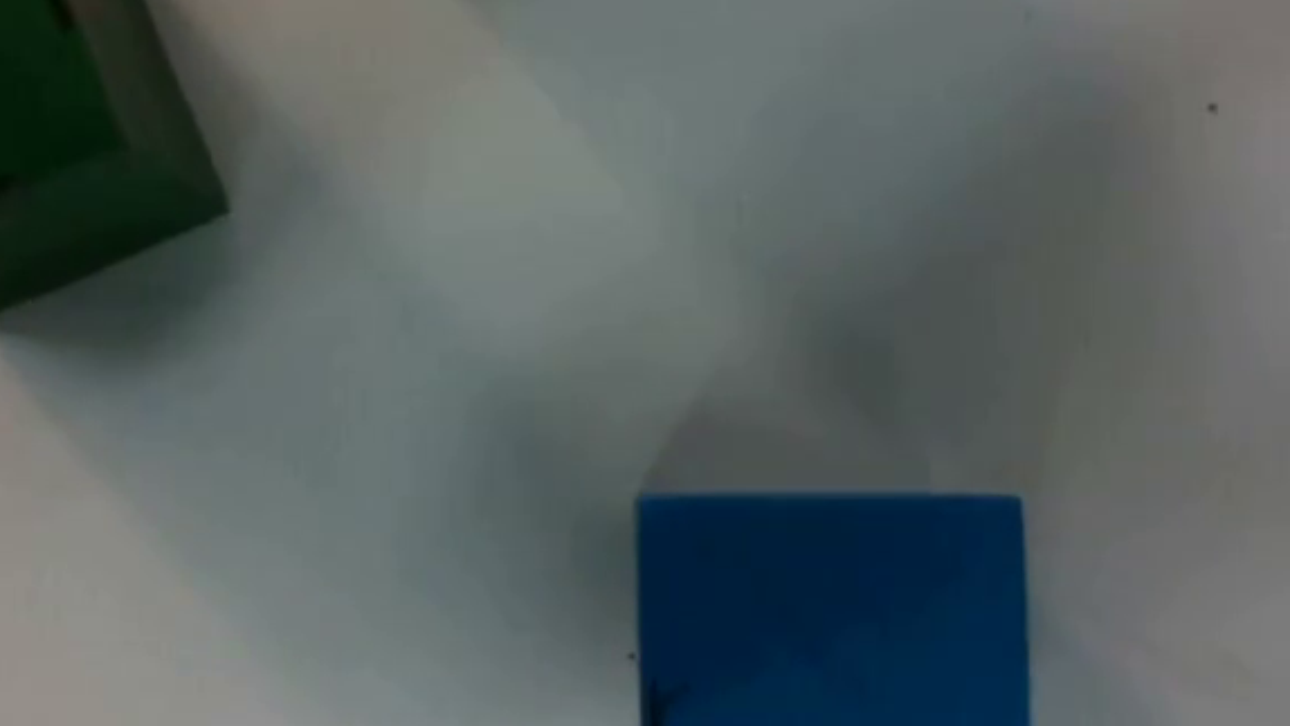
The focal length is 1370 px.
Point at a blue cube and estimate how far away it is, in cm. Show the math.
Location: (837, 648)
Endpoints: (643, 693), (1028, 693)
Apparent span = 1028 - 643 = 385 px
Physical span: about 4.7 cm
Distance = focal length * physical span / apparent span = 1370 * 4.7 / 385 = 16.7 cm
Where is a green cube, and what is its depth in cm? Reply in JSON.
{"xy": [28, 149], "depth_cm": 17.9}
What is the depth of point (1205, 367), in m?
0.22
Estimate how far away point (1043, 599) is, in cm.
21.8
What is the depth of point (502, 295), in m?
0.22
